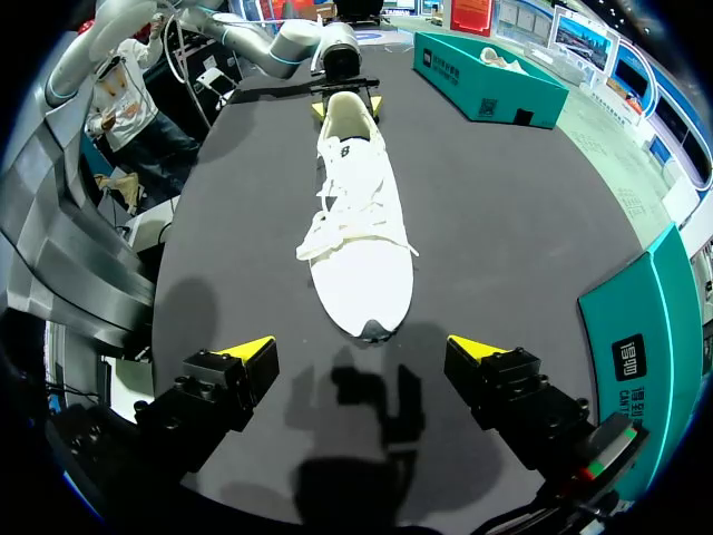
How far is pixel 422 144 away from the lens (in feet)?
1.205

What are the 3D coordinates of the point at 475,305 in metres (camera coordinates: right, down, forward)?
(0.127, 0.055, 0.237)

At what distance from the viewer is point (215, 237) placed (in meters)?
0.305

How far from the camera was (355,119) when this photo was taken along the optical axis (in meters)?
0.255

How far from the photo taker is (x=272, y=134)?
1.369 feet

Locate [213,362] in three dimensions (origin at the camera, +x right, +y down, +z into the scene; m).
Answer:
(-0.051, 0.037, 0.064)

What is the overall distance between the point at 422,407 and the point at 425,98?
0.592 metres

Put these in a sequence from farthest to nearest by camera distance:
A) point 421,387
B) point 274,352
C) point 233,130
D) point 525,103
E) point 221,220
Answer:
point 233,130 → point 525,103 → point 221,220 → point 421,387 → point 274,352

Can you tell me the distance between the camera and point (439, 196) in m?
0.310

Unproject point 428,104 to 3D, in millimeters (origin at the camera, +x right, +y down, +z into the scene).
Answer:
(153, -346, 442)

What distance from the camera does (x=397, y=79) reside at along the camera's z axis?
0.521 m

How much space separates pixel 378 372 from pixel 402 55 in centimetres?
103.2

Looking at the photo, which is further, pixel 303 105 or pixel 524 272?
pixel 303 105

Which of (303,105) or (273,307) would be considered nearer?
(273,307)

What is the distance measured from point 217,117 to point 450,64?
2.122 feet

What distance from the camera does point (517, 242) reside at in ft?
0.882

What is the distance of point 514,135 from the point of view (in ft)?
1.260

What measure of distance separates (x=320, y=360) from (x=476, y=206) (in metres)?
0.280

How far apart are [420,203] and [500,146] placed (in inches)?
9.62

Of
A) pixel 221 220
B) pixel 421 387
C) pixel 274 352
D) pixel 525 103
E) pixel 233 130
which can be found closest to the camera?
pixel 274 352

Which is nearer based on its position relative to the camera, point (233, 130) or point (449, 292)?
point (449, 292)

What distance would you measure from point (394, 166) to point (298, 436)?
1.239 ft

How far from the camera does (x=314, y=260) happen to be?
0.218 meters
